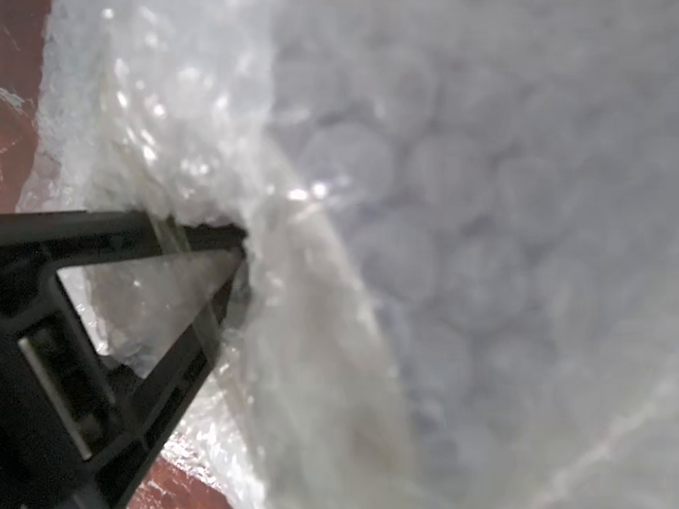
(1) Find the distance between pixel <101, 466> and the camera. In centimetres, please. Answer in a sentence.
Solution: From the lens, pixel <101, 466> is about 8.6 cm away.
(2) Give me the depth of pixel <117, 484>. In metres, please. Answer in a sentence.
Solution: From where the picture was taken, pixel <117, 484> is about 0.091 m away.
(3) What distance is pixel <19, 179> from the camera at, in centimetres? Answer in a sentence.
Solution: The range from the camera to pixel <19, 179> is 24.9 cm.
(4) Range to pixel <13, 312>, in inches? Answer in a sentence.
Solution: Looking through the camera, pixel <13, 312> is about 3.0 in away.
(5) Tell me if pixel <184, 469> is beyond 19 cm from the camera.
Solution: yes
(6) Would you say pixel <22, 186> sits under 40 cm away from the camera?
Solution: yes
